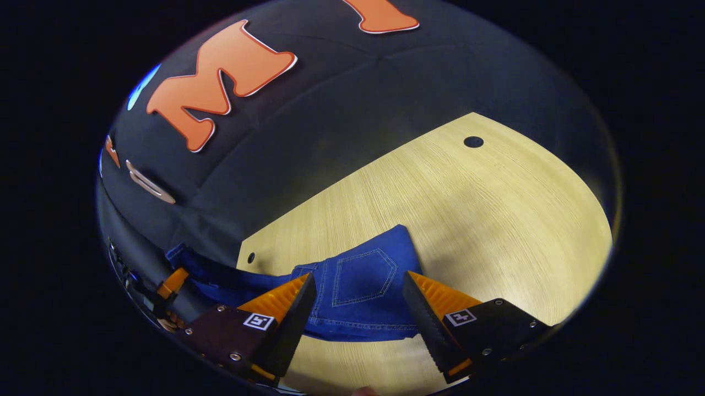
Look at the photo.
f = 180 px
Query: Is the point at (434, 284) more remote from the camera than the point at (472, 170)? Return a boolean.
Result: False
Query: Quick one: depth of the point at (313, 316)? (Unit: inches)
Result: Depth: 9.7 in.
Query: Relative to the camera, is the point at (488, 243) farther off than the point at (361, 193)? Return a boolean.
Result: False
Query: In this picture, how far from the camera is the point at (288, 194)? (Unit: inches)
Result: Close to 22.5 in.
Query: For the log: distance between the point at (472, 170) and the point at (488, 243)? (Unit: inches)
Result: Approximately 7.9 in.
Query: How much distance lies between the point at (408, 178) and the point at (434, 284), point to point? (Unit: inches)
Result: I'd say 13.6 in.
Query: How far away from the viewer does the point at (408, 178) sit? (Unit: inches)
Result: 16.6 in, roughly.
